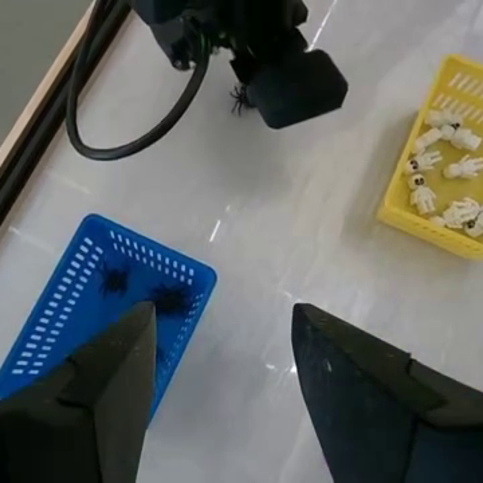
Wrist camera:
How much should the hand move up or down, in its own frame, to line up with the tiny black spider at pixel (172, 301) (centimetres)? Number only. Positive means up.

-11.4

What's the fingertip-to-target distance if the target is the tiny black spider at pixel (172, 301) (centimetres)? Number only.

26.2

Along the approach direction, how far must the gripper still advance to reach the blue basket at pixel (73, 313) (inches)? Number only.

9.1

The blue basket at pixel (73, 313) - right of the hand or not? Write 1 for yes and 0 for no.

0

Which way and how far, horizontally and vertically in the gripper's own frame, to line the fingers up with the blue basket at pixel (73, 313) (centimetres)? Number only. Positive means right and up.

(-10.7, -12.4)

